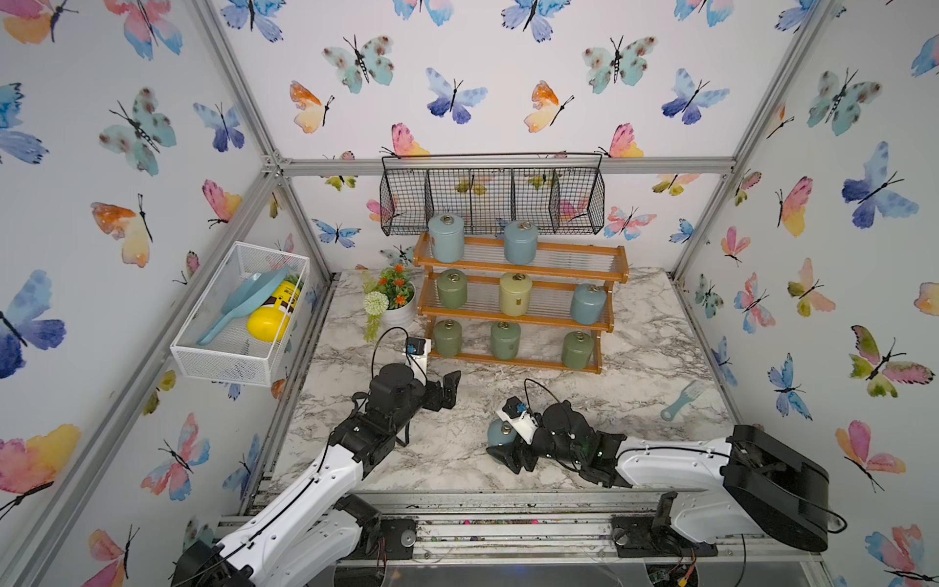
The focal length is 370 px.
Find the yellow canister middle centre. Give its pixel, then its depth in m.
(515, 287), 0.881 m
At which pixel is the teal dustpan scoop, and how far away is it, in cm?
(252, 293), 69.1 cm
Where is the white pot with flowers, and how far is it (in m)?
(391, 304), 1.011 m
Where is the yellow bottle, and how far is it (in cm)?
(269, 322), 70.8 cm
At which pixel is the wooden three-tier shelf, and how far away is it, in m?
(551, 311), 0.969 m
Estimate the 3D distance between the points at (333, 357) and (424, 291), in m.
0.330
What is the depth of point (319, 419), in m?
0.920
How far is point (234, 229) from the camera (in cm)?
77.7
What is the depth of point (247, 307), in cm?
69.0
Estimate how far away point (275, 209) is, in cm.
99.7
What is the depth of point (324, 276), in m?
1.236
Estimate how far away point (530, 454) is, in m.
0.729
